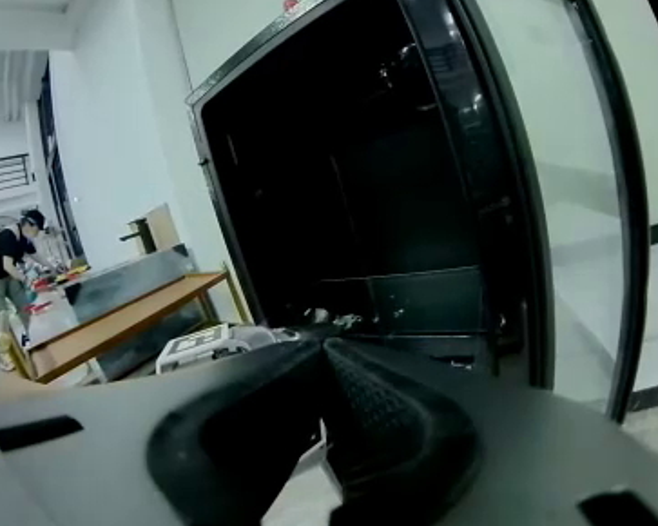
please estimate depth for the spot at [249, 11]
(in inches) Number only. -> 30.6
50 in — is the spot at [102, 287] closer than that to the camera? Return a boolean. -> true
In this picture, how far from the camera is the spot at [309, 321] (inches)? Number only. -> 20.2
As seen in the photo, which lies farther from the camera: the spot at [91, 234] or the spot at [421, 249]? -> spot at [91, 234]
What's the distance from my viewpoint to the spot at [116, 354] (inches)? Number only. -> 32.4
